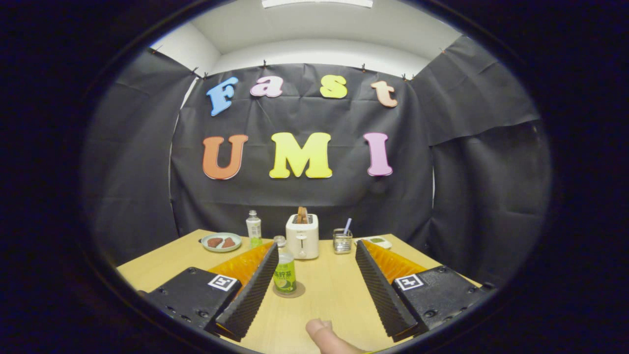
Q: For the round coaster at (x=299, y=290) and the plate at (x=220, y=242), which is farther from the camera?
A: The plate.
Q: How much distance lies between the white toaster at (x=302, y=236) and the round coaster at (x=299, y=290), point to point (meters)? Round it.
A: 0.24 m.
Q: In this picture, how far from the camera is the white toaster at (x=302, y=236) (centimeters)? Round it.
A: 55 cm.
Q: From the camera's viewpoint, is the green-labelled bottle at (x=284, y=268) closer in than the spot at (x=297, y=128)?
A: Yep.
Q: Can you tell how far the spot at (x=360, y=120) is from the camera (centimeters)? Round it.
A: 89 cm.
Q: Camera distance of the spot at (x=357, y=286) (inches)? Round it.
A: 15 in.
